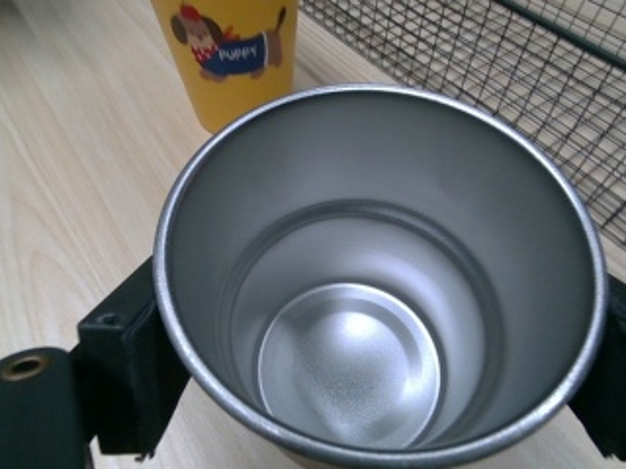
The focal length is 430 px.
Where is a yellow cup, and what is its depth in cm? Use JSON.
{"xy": [229, 36], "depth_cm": 19.4}
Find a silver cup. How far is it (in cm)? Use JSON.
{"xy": [380, 274], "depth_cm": 12.5}
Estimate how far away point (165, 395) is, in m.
0.076
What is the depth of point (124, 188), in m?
0.229
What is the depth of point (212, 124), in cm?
24.6
